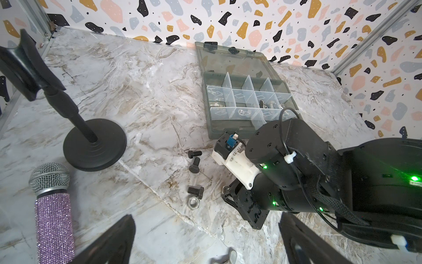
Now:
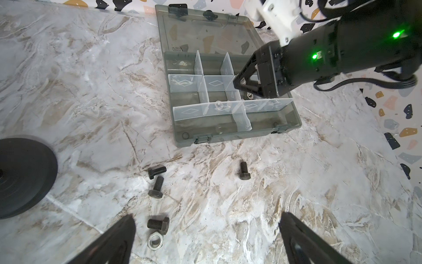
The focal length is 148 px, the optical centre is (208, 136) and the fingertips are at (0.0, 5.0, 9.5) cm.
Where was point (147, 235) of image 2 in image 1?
[187, 199]
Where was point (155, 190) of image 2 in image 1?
[194, 165]
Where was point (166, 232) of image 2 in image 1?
[201, 198]
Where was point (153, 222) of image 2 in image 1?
[192, 189]
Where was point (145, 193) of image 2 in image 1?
[185, 169]
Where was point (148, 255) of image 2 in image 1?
[186, 214]
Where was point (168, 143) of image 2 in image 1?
[202, 135]
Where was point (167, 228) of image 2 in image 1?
[202, 196]
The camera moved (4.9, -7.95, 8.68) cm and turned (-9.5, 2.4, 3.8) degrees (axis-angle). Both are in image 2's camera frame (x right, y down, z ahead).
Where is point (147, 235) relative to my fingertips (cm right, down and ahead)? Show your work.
Match in image 1: (187, 199)
Lens distortion: small
With the camera's turn undone = (187, 199) rotated by (9.5, -2.4, -3.8) degrees = (185, 173)
Disparity in y = 173 - 235 = -62 px
Pixels from centre = 173 - 136 = 37 px
Depth = (focal length × move down - pixels from centre × move ahead) / disparity = (148 × (-7.95) - 37 × 8.68) / (-62) = (-1176.6 - 321.16) / (-62) = -1497.76 / (-62) = 24.2 cm
Right of the camera ≈ -9.9 cm
Down from the camera ≈ 15.0 cm
From the fingertips = (right, down, depth) - fingertips = (-9.9, 15.0, 24.2) - (0.0, 5.0, 9.5) = (-9.9, 10.0, 14.7) cm
Would closing now pinch that exact spot? no
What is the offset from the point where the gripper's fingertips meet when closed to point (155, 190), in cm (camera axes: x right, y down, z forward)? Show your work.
Match in image 1: (194, 165)
Lens distortion: small
With the camera's turn undone = (194, 165) rotated by (9.5, -2.4, -3.8) degrees = (189, 141)
Disparity in y = 141 - 190 = -49 px
Pixels from centre = 141 - 136 = 5 px
Depth = (focal length × move down - pixels from centre × move ahead) / disparity = (148 × (-7.95) - 5 × 8.68) / (-49) = (-1176.6 - 43.4) / (-49) = -1220 / (-49) = 24.9 cm
Right of the camera ≈ -8.9 cm
Down from the camera ≈ 8.4 cm
From the fingertips = (right, down, depth) - fingertips = (-8.9, 8.4, 24.9) - (0.0, 5.0, 9.5) = (-8.9, 3.4, 15.4) cm
Would closing now pinch that exact spot? no
